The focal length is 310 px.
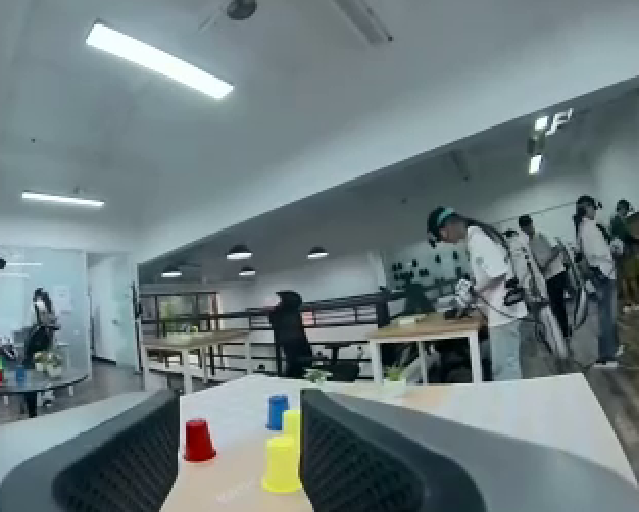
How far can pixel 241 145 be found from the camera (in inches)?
152.62

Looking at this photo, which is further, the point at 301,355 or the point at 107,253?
the point at 107,253

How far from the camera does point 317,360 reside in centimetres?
244.7

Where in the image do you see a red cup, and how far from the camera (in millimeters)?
[197,437], 553 millimeters

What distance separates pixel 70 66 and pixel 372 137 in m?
3.203

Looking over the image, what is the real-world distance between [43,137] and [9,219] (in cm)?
154.4

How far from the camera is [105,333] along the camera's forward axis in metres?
4.985

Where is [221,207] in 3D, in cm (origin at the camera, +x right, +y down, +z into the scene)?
(-132.6, -67.8, 405.1)

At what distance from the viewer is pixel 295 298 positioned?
2.724m

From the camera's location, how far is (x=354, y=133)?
3.036m

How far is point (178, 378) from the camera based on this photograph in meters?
4.186

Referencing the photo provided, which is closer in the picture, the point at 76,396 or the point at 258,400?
the point at 258,400

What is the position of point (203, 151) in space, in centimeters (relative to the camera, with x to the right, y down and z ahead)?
(-172.4, -161.0, 431.3)

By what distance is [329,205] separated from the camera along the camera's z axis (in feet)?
19.000

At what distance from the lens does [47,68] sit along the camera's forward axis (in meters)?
2.038

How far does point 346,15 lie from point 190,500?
10.795ft

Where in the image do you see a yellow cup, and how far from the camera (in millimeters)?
(280, 464), 450 millimeters

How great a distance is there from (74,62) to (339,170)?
2995mm

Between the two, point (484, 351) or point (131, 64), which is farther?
point (484, 351)
